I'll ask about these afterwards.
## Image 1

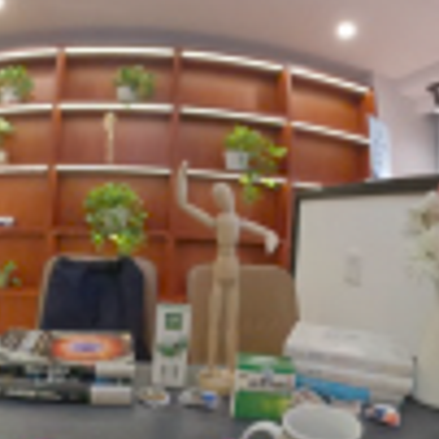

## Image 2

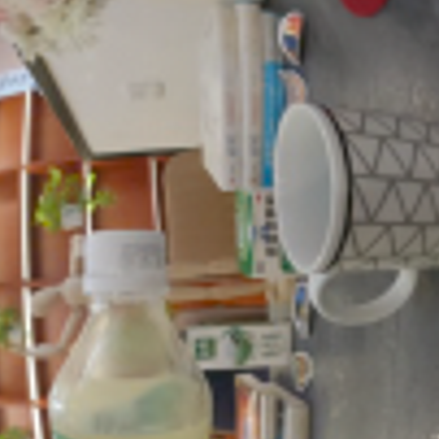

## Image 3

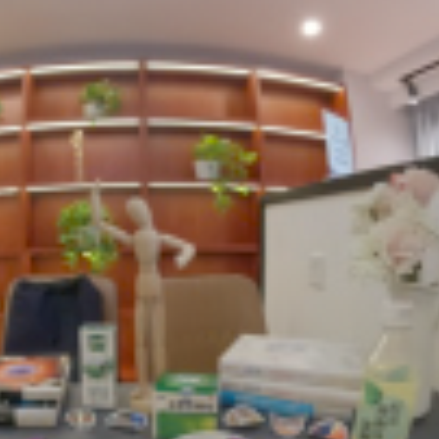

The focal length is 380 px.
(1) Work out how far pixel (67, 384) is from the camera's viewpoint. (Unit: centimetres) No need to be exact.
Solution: 59 centimeters from the camera.
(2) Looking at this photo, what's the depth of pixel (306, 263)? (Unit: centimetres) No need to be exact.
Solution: The camera is 117 centimeters from pixel (306, 263).
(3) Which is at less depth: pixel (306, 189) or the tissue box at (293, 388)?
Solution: It looks like the tissue box at (293, 388) is nearer.
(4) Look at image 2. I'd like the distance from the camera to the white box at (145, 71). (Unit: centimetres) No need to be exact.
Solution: Its depth is about 87 centimeters.
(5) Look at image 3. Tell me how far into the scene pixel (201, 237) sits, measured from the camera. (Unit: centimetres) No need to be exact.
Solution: 264 centimeters or so.
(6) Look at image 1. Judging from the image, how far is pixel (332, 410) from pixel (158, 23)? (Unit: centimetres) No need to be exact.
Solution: I'd say 258 centimeters.
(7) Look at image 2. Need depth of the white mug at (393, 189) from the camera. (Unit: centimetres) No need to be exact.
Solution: Estimated at 14 centimeters.
